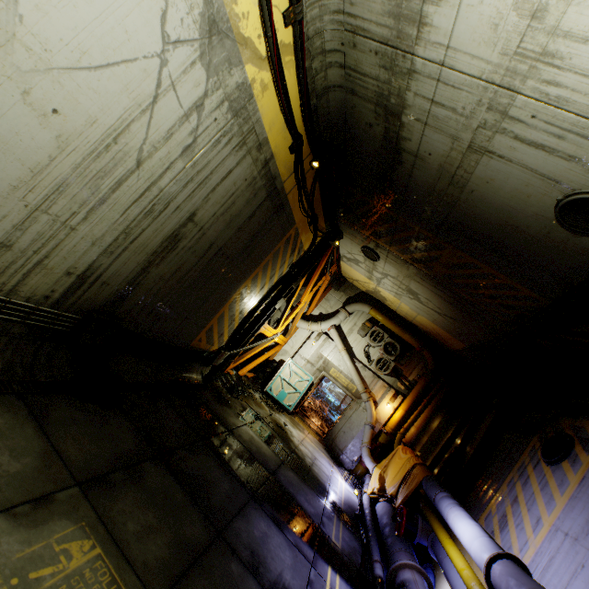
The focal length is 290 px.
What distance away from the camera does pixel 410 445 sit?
40.4ft

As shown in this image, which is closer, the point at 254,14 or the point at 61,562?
the point at 61,562

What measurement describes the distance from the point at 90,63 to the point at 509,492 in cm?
1087

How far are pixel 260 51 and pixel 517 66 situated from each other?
3404 mm

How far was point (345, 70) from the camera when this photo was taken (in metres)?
5.36

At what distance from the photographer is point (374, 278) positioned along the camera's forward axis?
13008 millimetres

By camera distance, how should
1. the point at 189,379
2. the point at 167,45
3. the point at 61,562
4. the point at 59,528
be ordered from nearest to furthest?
the point at 61,562
the point at 59,528
the point at 167,45
the point at 189,379

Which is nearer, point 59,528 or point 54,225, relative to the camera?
point 59,528

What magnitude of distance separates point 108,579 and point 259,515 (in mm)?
3138

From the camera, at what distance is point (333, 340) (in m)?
15.2

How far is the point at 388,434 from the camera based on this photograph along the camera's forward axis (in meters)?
12.9

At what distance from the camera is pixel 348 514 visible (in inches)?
335

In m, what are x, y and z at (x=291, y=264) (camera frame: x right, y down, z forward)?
(-0.11, -1.00, 9.83)

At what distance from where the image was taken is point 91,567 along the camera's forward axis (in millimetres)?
2760

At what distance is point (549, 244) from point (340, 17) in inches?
208

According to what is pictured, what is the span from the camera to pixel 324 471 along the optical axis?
408 inches

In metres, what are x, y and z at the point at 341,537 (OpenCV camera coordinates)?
(1.13, 5.78, 7.02)

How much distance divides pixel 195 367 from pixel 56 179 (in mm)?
6560

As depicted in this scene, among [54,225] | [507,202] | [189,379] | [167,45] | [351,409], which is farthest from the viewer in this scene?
[351,409]

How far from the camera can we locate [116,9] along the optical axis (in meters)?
2.87

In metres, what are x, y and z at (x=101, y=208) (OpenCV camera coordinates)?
(-2.55, -1.14, 3.90)

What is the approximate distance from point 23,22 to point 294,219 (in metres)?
6.13

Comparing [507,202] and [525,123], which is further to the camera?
[507,202]
